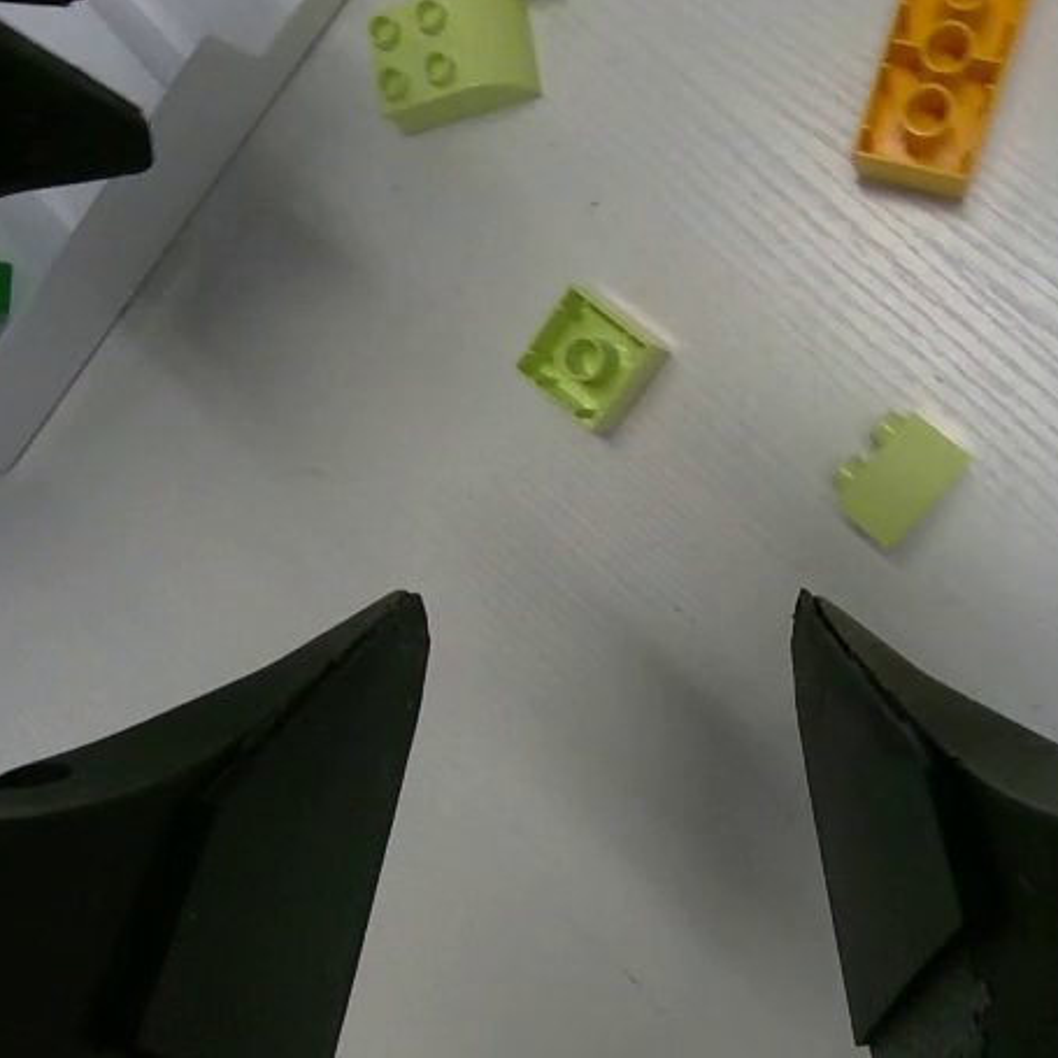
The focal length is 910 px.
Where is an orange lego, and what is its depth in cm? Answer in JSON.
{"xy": [963, 1], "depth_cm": 23.6}
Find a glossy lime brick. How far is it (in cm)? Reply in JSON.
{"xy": [591, 359], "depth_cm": 27.3}
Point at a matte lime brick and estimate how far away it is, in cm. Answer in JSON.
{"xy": [891, 487], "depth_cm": 23.6}
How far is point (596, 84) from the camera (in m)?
0.281
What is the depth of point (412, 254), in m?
0.304
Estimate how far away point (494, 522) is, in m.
0.303
